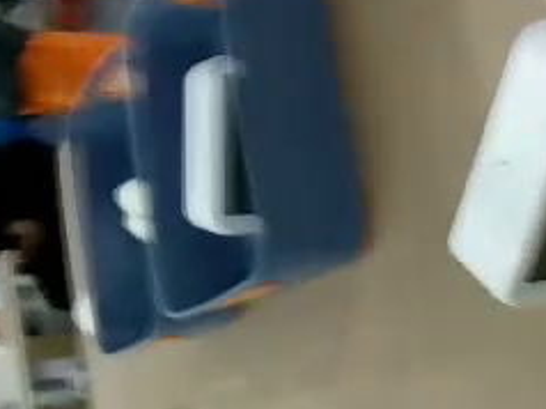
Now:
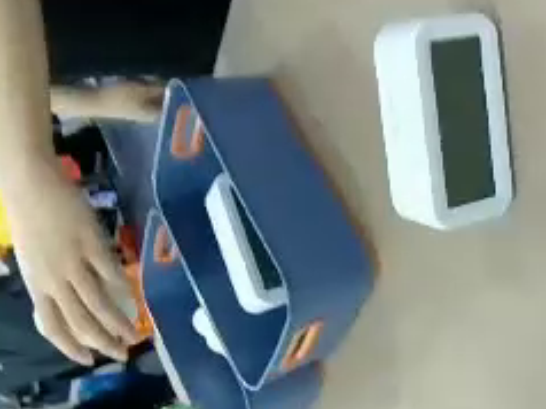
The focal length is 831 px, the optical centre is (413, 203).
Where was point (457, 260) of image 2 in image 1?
[479, 299]
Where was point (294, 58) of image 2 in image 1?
out of view
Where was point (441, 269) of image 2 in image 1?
[453, 297]
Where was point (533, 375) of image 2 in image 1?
out of view
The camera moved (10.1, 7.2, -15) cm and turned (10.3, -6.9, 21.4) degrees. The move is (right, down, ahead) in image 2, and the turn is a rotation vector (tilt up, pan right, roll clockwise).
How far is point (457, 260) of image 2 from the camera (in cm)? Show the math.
Same point in image 1: (479, 299)
Lens distortion: small
With the camera's turn undone = (479, 299) rotated by (-10.3, 6.9, -21.4) degrees = (644, 403)
Shift in x = 644 - 457 = 187 px
Pixels from centre = 644 - 413 = 231 px
Depth = (focal length × move right - pixels from centre × move ahead) / shift = (831 × 10.1 - 231 × (-15)) / 187 = (8393.1 - (-3465)) / 187 = 11858.1 / 187 = 63.4 cm
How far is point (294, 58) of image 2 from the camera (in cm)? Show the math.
Same point in image 1: out of view, so can't triangulate
Depth ≈ 76.4 cm
